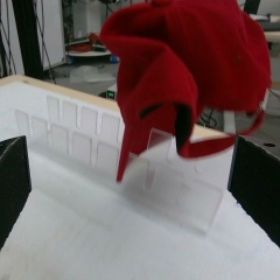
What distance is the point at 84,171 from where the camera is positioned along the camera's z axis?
336 millimetres

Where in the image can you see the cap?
(187, 70)

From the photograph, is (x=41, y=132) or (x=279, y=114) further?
(x=279, y=114)

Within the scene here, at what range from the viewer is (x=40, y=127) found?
0.341 meters

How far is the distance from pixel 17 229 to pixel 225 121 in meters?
1.602

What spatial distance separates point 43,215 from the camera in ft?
0.922

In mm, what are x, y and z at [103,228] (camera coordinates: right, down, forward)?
(-41, 97, 276)

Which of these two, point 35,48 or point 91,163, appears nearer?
point 91,163

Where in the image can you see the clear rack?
(130, 169)

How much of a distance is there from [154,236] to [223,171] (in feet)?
0.512

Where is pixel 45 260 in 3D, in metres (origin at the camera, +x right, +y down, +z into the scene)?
(-0.091, 0.118, 0.236)

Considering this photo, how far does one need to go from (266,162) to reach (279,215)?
1.7 cm

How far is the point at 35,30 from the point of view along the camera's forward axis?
126.9 centimetres

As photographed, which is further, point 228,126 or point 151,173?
point 228,126

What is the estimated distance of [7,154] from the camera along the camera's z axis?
0.254ft

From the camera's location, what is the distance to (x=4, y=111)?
0.482m

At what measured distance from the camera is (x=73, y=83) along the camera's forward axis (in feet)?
7.472

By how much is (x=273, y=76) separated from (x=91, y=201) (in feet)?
5.791

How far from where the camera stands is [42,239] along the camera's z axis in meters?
0.255
